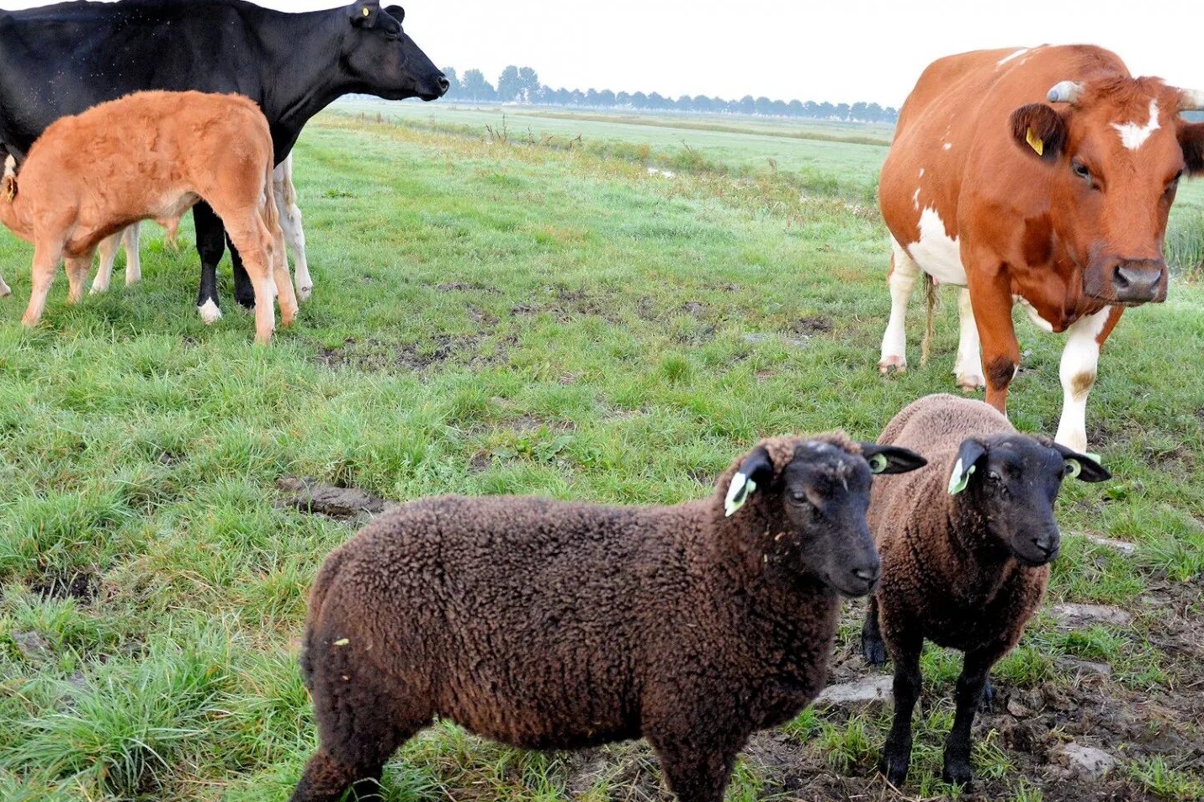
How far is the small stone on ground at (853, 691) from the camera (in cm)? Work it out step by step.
Edge pixels: (815, 699), (892, 689)
Physical size ≈ 35.8 cm
Size in the image = √((892 - 815)² + (699 - 689)²) = 78 px
Focal length ≈ 930 px
Depth = focal length · physical size / size in the image = 930 · 35.8 / 78 = 426.8 cm
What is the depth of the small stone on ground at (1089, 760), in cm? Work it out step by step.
Edge pixels: (1057, 752), (1114, 767)
Physical size ≈ 23.9 cm
Size in the image = √((1114 - 1057)² + (767 - 752)²) = 59 px
Depth = focal length · physical size / size in the image = 930 · 23.9 / 59 = 376.7 cm
